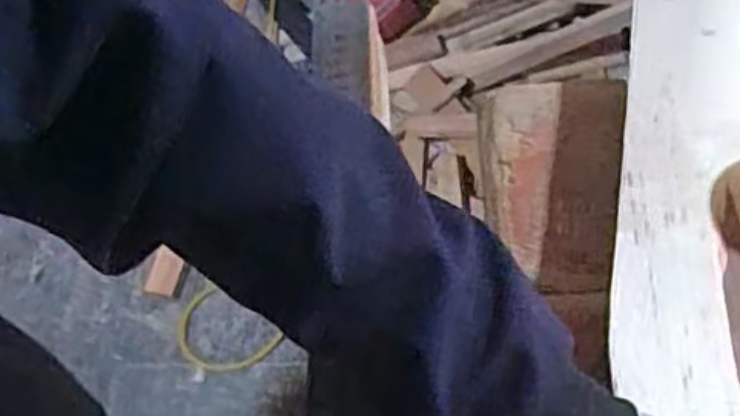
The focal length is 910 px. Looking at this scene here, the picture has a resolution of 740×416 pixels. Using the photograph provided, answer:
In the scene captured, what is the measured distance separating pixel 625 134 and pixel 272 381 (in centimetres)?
96.9

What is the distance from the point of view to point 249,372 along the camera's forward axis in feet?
4.634

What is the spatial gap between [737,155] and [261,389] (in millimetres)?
1010

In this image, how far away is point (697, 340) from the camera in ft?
1.561

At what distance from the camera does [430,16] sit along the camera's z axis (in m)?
1.637

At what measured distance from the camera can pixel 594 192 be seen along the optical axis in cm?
54.2

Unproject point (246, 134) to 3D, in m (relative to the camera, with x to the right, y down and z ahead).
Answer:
(-0.046, -0.028, 0.346)

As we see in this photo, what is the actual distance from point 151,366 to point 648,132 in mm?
1119

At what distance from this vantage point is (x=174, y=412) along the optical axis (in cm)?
142.6

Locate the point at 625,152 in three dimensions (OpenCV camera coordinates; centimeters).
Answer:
(15.0, -3.2, 52.4)

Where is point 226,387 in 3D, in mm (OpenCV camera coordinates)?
(-210, 265, 1420)

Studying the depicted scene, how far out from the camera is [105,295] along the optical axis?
1520 millimetres

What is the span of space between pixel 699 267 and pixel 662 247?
0.073 feet

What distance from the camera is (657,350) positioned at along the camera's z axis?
475 mm

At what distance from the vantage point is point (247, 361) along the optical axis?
1415mm

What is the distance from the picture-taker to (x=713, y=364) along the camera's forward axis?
0.467 metres

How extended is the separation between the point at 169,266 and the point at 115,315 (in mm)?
132

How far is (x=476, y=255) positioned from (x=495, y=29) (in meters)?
1.233
